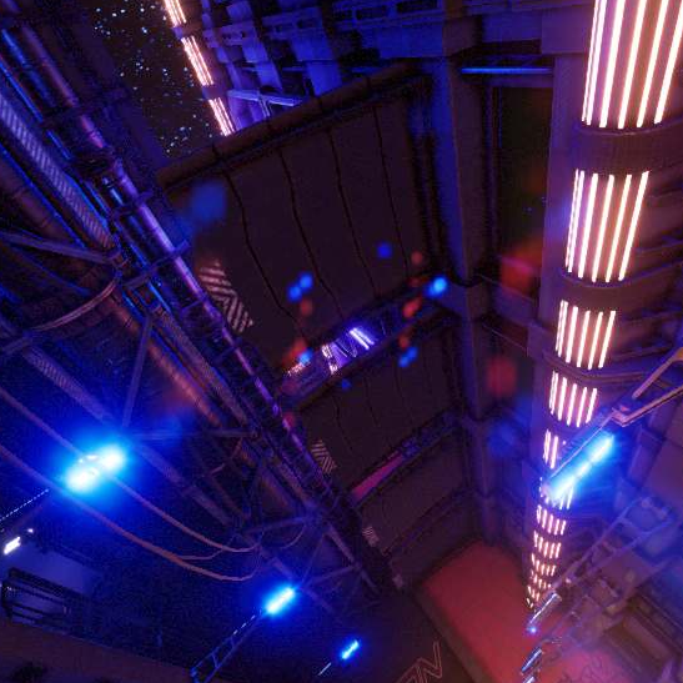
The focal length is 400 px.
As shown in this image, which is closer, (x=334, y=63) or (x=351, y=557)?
(x=334, y=63)

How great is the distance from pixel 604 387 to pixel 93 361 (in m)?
8.58

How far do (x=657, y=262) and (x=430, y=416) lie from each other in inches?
302

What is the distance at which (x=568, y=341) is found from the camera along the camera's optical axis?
5.80 metres

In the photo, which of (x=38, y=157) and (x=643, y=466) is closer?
(x=38, y=157)

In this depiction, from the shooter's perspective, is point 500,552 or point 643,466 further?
point 500,552

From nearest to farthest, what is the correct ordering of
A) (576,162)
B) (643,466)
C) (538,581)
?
1. (576,162)
2. (643,466)
3. (538,581)

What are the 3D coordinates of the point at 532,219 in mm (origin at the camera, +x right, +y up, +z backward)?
(3302, 2115, -6639)

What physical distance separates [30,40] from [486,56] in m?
8.14

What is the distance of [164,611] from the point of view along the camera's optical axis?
75.7ft

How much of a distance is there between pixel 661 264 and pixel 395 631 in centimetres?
2010

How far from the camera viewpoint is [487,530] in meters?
17.2

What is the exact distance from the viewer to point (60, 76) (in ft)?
26.2

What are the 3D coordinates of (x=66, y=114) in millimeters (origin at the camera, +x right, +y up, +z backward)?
(-5382, 4489, -8003)

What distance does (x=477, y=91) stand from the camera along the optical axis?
5.79m

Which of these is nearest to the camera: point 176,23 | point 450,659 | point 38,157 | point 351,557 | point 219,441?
point 38,157

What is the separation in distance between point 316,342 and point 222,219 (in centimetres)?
300

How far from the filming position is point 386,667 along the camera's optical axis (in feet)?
58.9

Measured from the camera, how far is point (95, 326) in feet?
23.2

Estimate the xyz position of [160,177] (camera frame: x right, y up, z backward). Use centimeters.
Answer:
(-227, 207, -510)

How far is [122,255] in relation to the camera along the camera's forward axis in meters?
6.57

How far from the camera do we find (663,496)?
678 centimetres

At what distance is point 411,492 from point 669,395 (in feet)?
36.0
